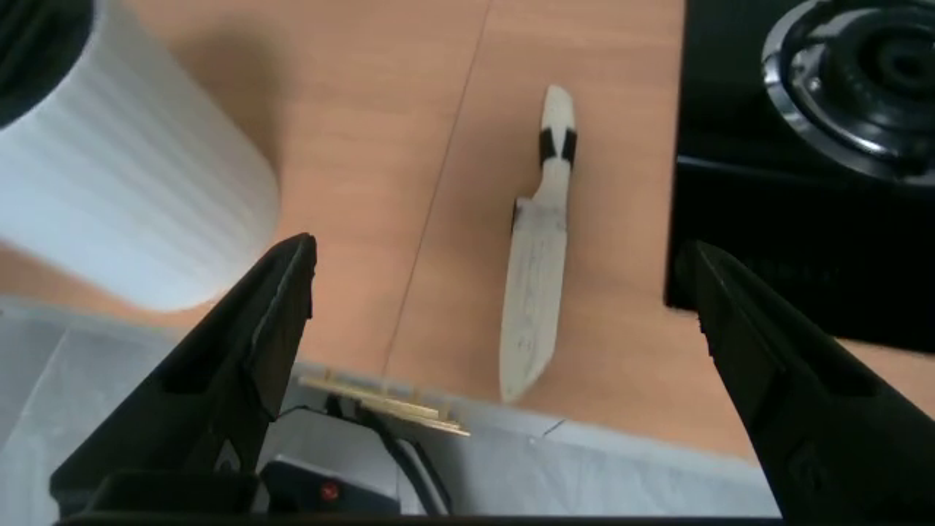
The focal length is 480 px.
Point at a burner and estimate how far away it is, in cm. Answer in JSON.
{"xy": [849, 57], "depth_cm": 39.8}
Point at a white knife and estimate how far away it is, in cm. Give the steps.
Position in the image: (541, 212)
Opposite edges: (512, 241), (564, 247)
Size in the image = √((564 − 512)² + (247 − 241)²) = 52 px
Physical size ≈ 3.9 cm
Distance from the camera = focal length × physical size ÷ size in the image = 480 × 3.9 ÷ 52 = 36.0 cm
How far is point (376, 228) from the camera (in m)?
0.385
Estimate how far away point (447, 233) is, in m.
0.377
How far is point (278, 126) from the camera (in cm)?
44.8
